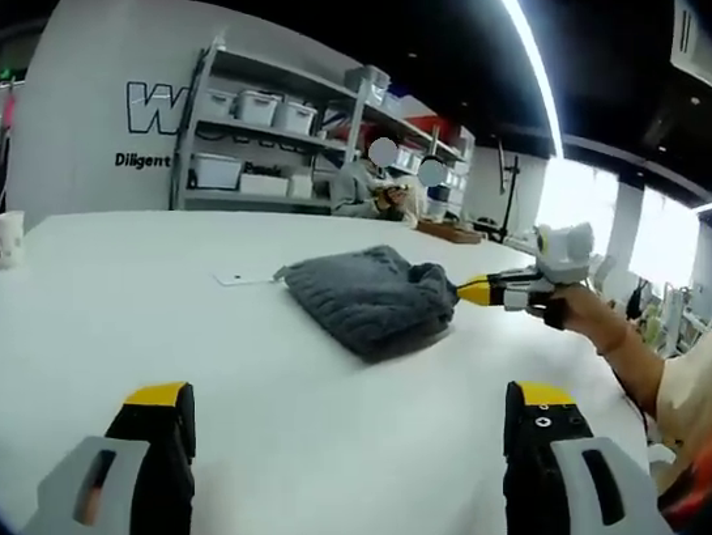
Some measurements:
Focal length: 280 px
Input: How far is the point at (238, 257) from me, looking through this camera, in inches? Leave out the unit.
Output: 18.6
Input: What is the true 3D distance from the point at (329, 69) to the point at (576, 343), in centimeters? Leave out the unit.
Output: 345.3
